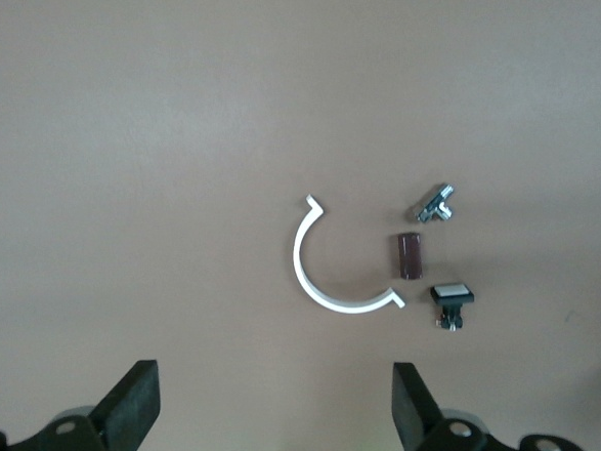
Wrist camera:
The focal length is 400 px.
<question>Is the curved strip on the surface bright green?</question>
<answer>No, the curved strip is white.</answer>
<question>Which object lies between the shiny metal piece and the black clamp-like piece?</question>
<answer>A dark brown cylinder lies between them.</answer>
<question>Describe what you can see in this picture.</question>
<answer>Your two black gripper fingers are at the bottom edge, above a plain beige-grey surface holding a white curved strip, a dark brown cylinder, a shiny metal piece and a black piece with a pale top.</answer>
<question>Depth estimate for point column 34, row 212, please. Answer in inches.</question>
<answer>roughly 22.3 inches</answer>
